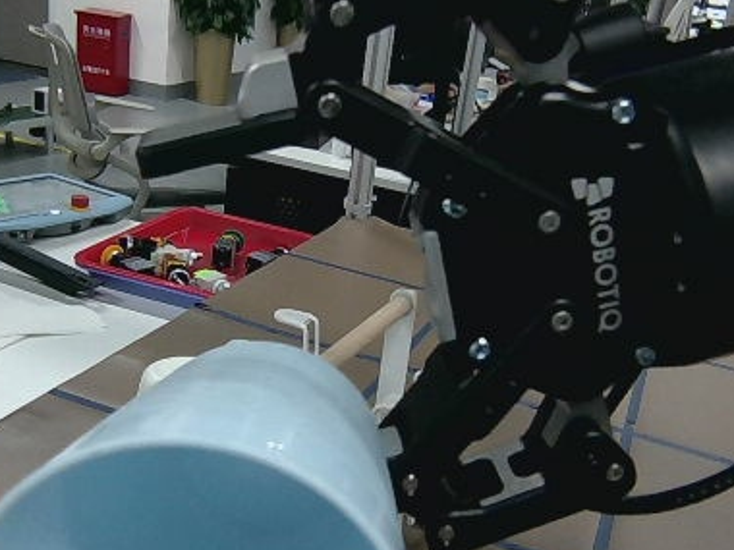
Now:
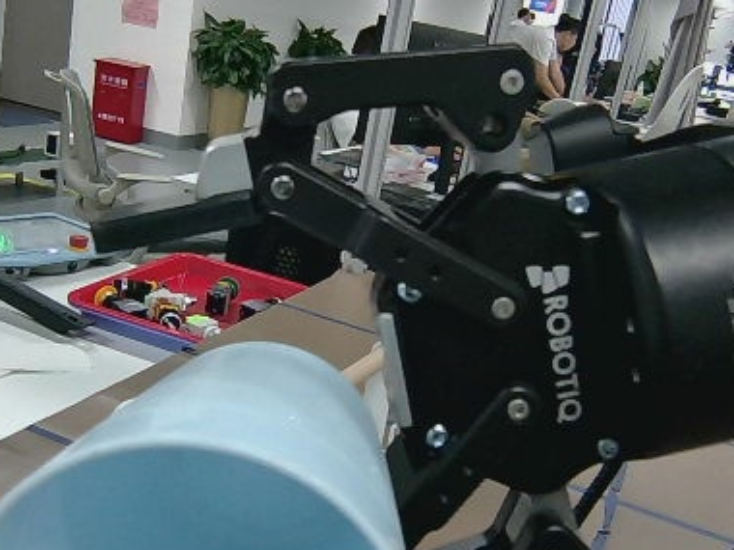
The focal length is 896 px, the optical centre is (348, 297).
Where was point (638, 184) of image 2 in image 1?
moved
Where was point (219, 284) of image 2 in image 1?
[223, 237]
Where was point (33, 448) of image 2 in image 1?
[57, 412]
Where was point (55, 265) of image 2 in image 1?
[58, 226]
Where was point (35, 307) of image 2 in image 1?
[43, 270]
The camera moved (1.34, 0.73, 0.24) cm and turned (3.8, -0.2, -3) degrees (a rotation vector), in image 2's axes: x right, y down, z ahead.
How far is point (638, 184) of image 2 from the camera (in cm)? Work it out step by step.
Same point in image 1: it moved, so can't triangulate
Depth ≈ 20.0 cm
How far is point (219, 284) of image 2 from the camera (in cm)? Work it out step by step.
Same point in image 1: (223, 237)
Lens distortion: small
Corrected for the turn = (223, 237) rotated by (-3.8, 0.2, 3) degrees = (228, 290)
Disparity in x = 228 − 219 = 9 px, too small to triangulate
Depth ≈ 133.2 cm
